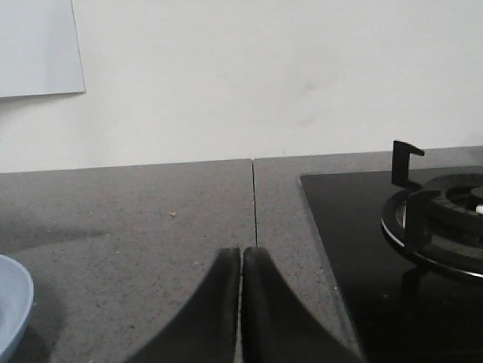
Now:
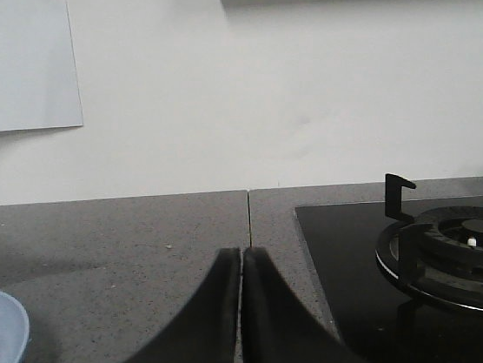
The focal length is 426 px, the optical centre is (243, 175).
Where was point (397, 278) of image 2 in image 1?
[403, 245]
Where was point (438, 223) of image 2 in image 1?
[446, 190]
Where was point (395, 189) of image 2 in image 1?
[403, 156]
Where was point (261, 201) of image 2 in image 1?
[265, 169]
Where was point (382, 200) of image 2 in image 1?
[389, 169]
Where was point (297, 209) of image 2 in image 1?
[302, 177]
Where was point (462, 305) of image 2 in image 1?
[467, 273]
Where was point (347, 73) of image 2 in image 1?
[355, 37]
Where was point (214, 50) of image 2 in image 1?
[218, 12]
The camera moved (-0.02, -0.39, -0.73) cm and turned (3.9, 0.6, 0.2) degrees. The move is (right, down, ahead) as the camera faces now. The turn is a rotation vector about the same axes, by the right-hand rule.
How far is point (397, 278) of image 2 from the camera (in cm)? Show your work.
Same point in image 1: (403, 245)
Lens distortion: small
Without the rotation = (403, 245) rotated by (-3.9, -0.6, -0.2) degrees = (400, 274)
Disparity in y = 274 - 278 = -4 px, too small to triangulate
Estimated depth ≈ 37.8 cm
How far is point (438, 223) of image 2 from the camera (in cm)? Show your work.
Same point in image 1: (446, 190)
Lens distortion: small
Without the rotation = (446, 190) rotated by (-3.9, -0.6, -0.2) degrees = (442, 218)
Disparity in y = 218 - 223 = -5 px, too small to triangulate
Estimated depth ≈ 41.9 cm
